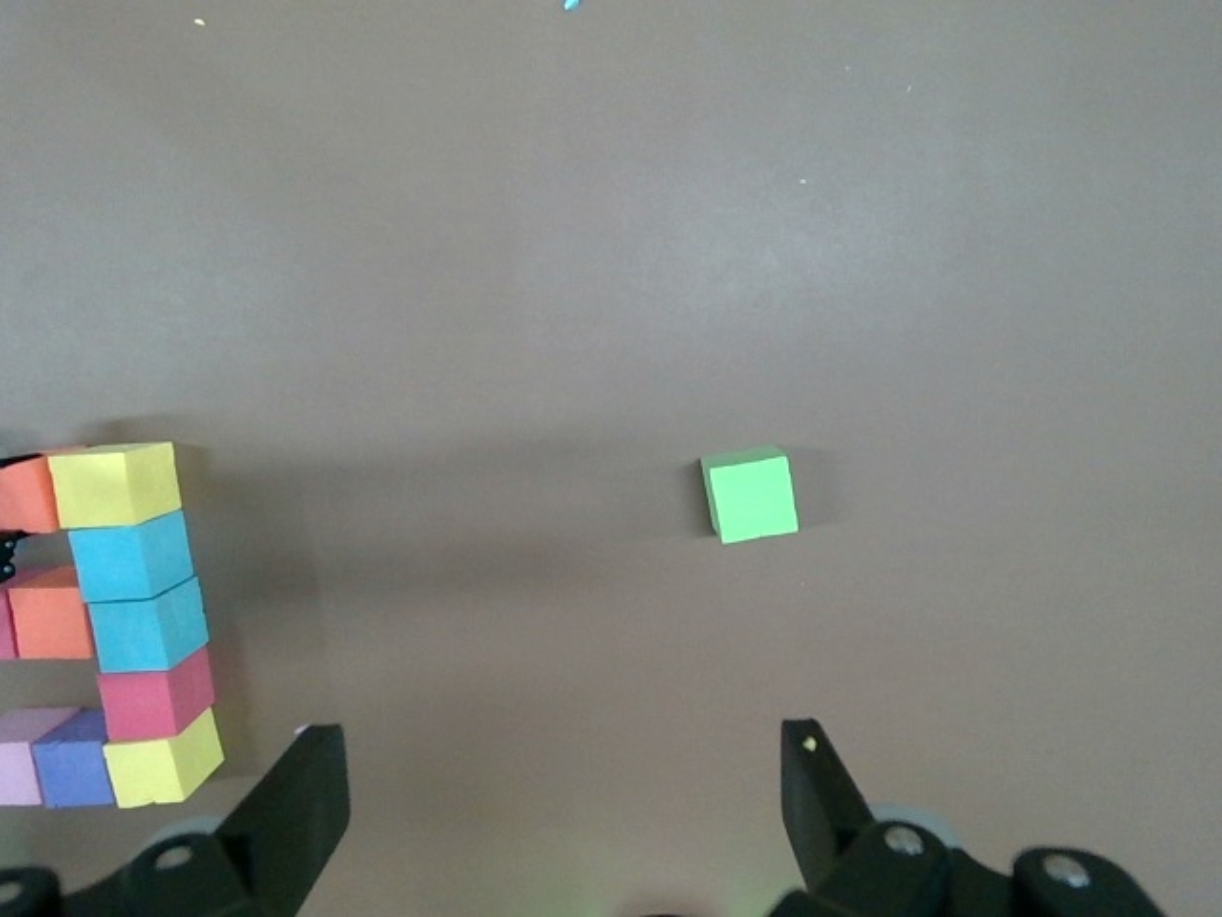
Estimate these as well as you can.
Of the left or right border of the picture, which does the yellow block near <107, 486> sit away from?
right
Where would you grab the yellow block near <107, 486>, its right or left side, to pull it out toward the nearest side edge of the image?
left
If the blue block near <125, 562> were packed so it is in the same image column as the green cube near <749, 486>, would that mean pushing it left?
no
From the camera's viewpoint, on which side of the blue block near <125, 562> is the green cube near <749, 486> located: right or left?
right
